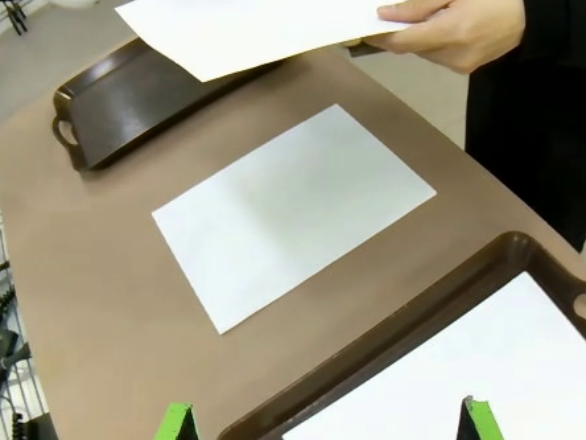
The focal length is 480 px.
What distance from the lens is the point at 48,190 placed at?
2.276 feet

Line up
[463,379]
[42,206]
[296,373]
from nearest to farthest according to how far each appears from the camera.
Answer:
[463,379], [296,373], [42,206]

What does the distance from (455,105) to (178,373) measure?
173.2 cm

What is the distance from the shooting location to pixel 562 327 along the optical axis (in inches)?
16.33

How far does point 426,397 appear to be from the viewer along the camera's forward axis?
40.8 cm

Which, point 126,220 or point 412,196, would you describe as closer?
point 412,196

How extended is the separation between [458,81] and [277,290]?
1.768 meters

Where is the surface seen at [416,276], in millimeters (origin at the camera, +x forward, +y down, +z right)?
(488, 59, 130)

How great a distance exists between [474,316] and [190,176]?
0.405 meters

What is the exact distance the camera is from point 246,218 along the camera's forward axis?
577 mm

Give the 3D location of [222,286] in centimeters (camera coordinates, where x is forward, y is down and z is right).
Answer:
(52.9, 7.3, -8.0)

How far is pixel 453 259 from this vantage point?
49.0 cm

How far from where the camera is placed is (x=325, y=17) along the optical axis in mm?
381

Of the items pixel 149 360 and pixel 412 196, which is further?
pixel 412 196

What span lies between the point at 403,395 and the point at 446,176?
0.896ft

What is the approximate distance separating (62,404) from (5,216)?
0.366m

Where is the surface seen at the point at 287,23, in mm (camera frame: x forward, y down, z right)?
(380, -166, -7)

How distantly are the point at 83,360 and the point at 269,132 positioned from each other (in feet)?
1.259

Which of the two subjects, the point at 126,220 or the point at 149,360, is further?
the point at 126,220

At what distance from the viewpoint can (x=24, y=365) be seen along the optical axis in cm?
68.4

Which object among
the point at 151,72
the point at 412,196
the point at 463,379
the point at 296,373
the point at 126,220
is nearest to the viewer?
the point at 463,379

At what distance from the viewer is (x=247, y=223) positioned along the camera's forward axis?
57.2cm

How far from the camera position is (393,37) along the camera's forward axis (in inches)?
14.61
